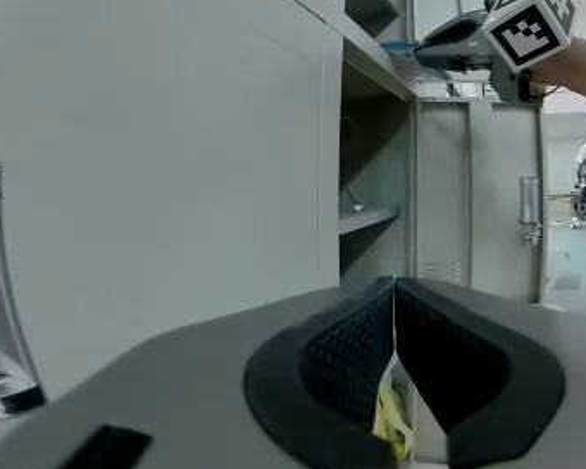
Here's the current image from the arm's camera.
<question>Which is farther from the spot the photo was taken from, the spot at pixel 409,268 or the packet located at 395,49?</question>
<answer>The spot at pixel 409,268.</answer>
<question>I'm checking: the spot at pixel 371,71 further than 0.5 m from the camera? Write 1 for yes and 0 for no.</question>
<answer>0</answer>
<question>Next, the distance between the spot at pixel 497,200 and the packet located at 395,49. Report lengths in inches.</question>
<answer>13.1 in.</answer>
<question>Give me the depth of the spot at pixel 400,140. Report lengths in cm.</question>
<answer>46.8 cm.</answer>
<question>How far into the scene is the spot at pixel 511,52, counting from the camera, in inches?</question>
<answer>5.6 in.</answer>
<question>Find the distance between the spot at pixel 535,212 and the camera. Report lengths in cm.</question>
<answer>34.7 cm.</answer>
